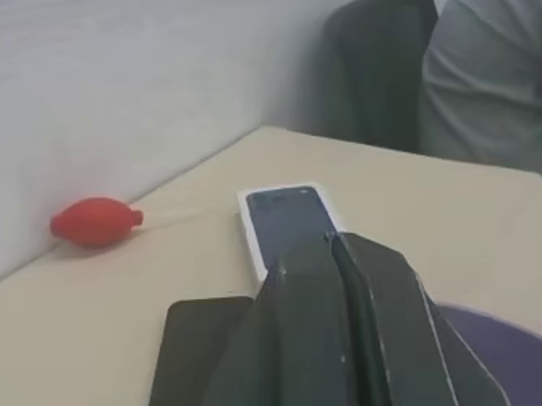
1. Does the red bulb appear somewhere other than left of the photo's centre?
No.
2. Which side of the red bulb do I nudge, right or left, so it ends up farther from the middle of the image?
Right.
